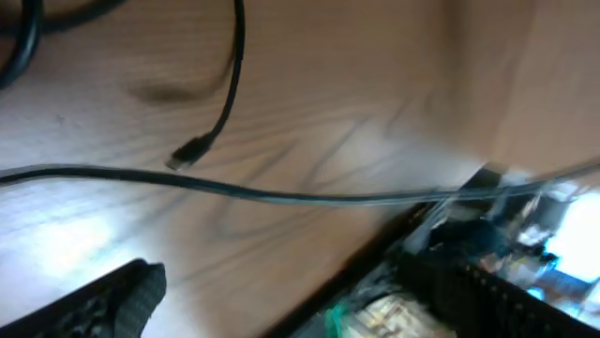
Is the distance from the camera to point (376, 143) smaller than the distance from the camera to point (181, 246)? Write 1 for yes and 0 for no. 0
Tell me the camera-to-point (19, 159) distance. The depth is 0.132 metres.
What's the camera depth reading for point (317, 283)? Somewhere near 0.365 metres.
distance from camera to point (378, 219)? I'd estimate 0.429 metres.
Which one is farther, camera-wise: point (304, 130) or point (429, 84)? Point (429, 84) is further away.
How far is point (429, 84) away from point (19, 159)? About 0.413 metres apart.
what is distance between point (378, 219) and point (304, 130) 0.226 metres
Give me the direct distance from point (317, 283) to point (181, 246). About 0.204 metres, straight-line.
